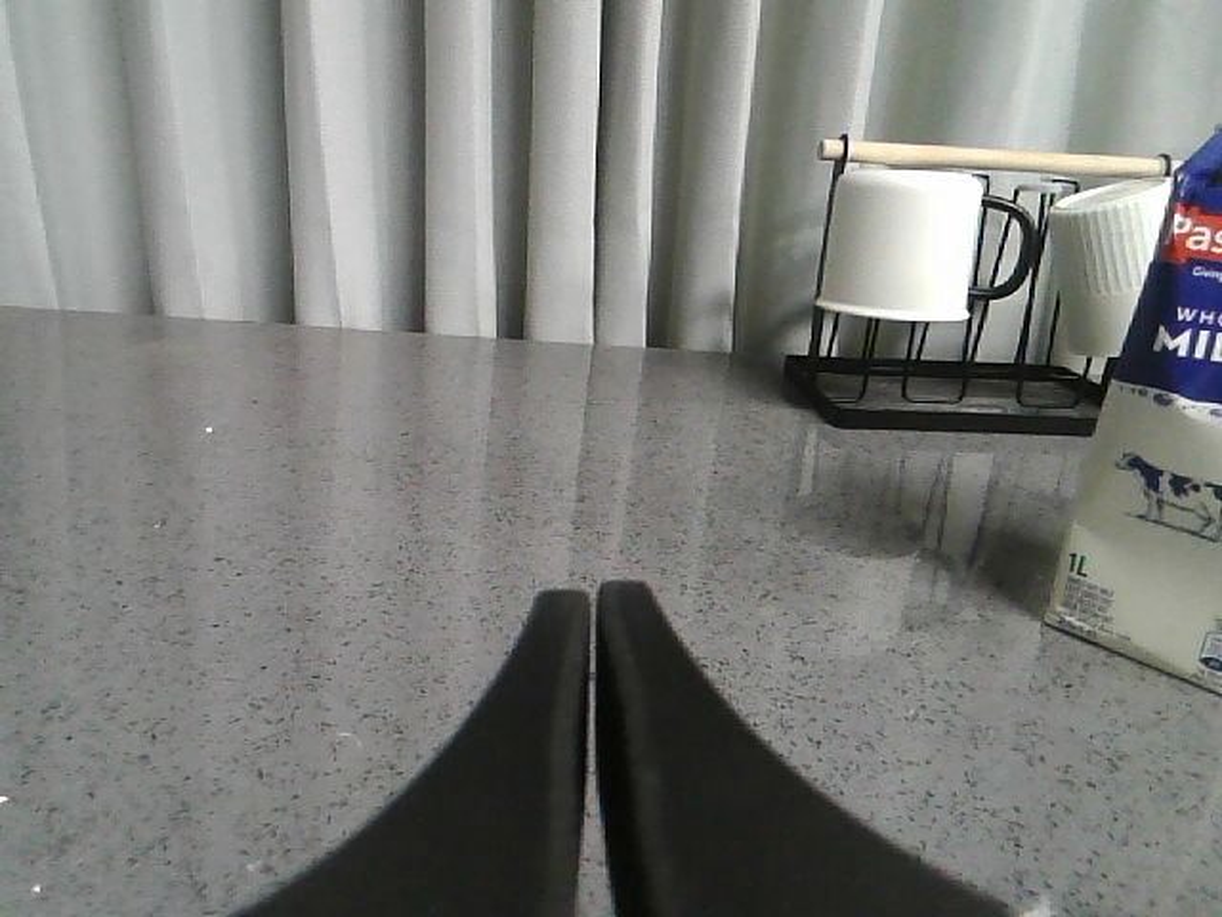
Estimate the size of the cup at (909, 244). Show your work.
Real size ~ 13.0 cm
Edges: (828, 239), (1033, 254)
Size in pixels = sqrt((1033 - 828)**2 + (254 - 239)**2) = 206 px
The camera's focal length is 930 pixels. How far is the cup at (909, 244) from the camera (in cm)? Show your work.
Distance = focal length * real size / size in pixels = 930 * 13.0 / 206 = 58.7 cm
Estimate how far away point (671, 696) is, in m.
0.086
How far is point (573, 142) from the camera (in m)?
0.719
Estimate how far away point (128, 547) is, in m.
0.398
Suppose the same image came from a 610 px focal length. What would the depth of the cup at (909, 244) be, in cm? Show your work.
Distance = focal length * real size / size in pixels = 610 * 13.0 / 206 = 38.5 cm
